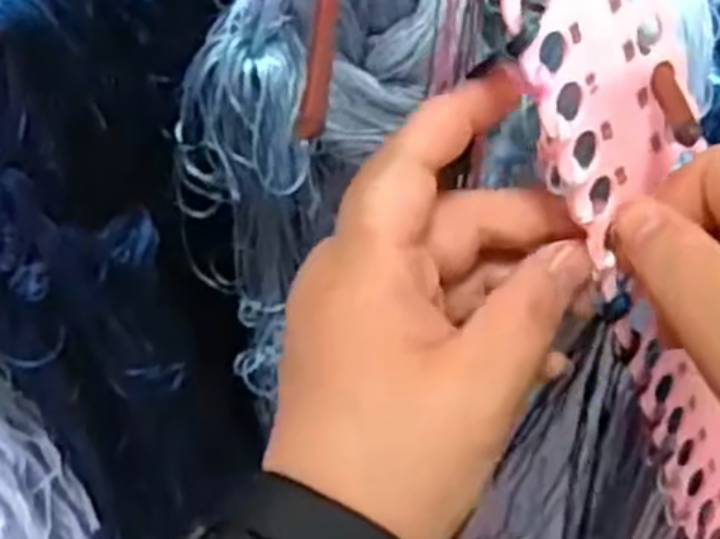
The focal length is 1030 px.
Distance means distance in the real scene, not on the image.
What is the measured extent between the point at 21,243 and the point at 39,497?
8.79 inches

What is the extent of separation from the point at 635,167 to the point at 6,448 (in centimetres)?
35.2

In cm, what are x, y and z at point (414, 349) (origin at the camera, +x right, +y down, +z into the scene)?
(1.5, 2.1, 27.6)

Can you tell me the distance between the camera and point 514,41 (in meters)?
0.261

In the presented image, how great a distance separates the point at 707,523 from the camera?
0.374 m

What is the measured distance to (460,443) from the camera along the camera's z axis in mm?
277

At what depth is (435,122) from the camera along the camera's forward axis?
0.929ft

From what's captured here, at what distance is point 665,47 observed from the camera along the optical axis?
29.9 centimetres

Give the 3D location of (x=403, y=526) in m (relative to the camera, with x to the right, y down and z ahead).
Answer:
(0.012, 0.067, 0.275)

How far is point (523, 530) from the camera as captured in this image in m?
0.673

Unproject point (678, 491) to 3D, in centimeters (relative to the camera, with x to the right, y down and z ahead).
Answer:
(10.9, 7.5, 35.4)

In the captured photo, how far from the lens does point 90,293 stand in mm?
401

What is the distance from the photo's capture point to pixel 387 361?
27.5cm

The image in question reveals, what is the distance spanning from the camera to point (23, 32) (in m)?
0.311
